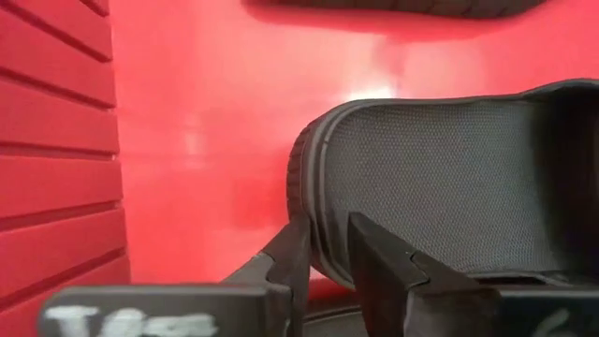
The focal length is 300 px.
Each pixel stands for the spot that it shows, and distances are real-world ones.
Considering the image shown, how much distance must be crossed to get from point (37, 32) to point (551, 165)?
0.983 feet

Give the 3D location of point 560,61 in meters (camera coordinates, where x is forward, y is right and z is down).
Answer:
(0.218, 0.188, -0.079)

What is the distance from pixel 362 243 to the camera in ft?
0.280

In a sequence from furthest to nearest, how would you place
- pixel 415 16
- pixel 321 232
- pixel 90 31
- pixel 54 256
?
pixel 415 16 → pixel 90 31 → pixel 54 256 → pixel 321 232

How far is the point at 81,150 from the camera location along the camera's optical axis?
0.168 metres

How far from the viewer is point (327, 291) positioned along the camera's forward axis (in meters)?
0.198

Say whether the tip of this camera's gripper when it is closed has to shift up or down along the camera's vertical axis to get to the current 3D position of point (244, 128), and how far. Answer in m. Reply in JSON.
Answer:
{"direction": "up", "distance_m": 0.046}

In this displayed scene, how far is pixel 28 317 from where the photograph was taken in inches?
5.05

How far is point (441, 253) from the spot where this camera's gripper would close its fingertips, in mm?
100

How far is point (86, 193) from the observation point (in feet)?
0.549

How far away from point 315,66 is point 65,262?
0.181 meters

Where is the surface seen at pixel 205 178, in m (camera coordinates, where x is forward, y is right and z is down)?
(0.201, -0.064, 0.005)

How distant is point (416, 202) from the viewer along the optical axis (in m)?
0.172

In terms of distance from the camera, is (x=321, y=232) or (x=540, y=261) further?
(x=540, y=261)

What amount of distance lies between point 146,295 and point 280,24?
0.205 metres

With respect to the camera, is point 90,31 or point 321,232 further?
point 90,31

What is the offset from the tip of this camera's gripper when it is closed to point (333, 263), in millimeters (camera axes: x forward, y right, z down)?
(6, 2, 17)

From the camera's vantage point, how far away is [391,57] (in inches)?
8.16

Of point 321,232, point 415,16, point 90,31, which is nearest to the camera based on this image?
point 321,232

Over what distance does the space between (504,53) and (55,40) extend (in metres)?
0.279

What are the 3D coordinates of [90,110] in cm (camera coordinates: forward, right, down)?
(17.5, -12.3, -3.5)

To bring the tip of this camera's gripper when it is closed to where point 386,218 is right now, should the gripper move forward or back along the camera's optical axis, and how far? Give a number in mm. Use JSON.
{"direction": "forward", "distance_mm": 58}

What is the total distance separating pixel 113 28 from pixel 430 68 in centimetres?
21.6

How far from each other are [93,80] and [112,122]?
2.7cm

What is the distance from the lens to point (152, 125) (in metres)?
0.200

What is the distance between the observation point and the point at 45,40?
150 millimetres

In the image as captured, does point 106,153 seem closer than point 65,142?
No
